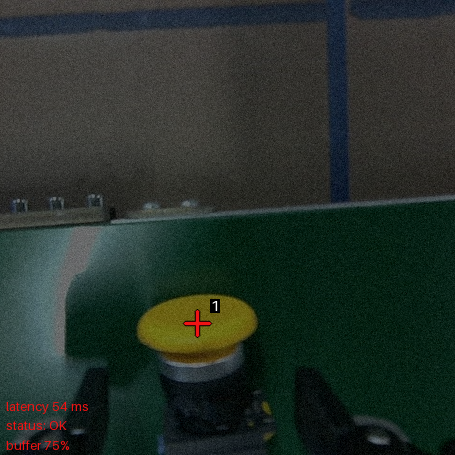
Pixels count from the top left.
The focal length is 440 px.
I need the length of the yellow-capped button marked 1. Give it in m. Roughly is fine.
0.04 m.
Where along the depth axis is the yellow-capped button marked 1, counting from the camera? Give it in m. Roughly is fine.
0.15 m.
